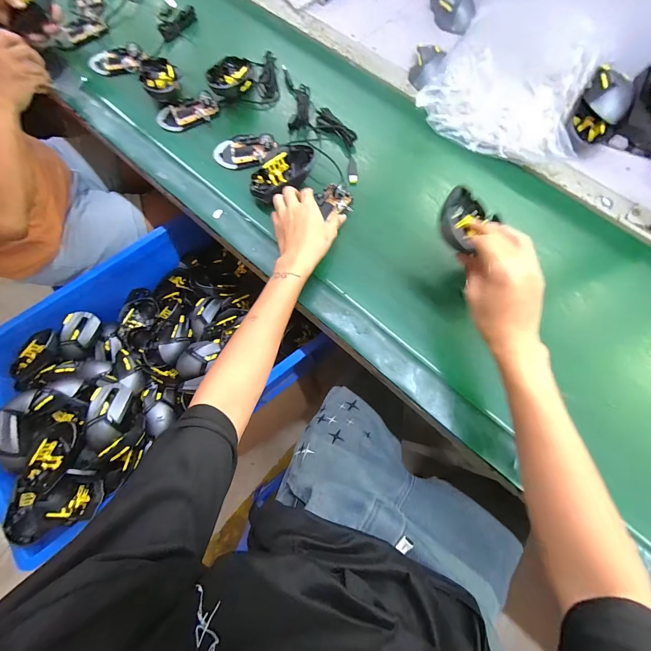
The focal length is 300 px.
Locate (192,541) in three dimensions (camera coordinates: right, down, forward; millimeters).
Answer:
(-97, 158, 219)

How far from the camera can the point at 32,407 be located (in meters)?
0.565

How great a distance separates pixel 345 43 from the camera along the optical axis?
0.615 metres

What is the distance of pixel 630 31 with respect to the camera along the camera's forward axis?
531 millimetres

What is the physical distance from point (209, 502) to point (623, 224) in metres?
0.699

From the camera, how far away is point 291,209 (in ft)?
1.420

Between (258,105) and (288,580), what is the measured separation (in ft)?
2.383

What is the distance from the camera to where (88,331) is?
67.7cm

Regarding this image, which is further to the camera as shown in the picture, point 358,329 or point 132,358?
point 132,358

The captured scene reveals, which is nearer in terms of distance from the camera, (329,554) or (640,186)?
(329,554)

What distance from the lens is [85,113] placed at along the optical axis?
54.2 cm

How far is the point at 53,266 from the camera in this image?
686mm

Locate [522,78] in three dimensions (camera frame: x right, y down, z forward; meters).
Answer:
(0.346, -0.435, 0.525)

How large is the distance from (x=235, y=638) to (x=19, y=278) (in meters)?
0.817

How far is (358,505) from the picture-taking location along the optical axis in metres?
0.407

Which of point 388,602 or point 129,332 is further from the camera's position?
point 129,332

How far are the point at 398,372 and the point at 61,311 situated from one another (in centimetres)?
74.7

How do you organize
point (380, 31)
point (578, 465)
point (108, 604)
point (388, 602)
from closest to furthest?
point (108, 604) < point (578, 465) < point (388, 602) < point (380, 31)

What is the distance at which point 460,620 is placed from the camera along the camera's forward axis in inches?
13.91

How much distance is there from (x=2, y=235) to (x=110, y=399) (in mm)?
324

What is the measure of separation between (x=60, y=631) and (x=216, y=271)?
690 millimetres

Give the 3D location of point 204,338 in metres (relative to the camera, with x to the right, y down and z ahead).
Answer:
(-0.257, 0.028, 0.633)

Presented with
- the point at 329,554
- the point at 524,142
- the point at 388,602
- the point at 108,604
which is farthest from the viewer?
the point at 524,142
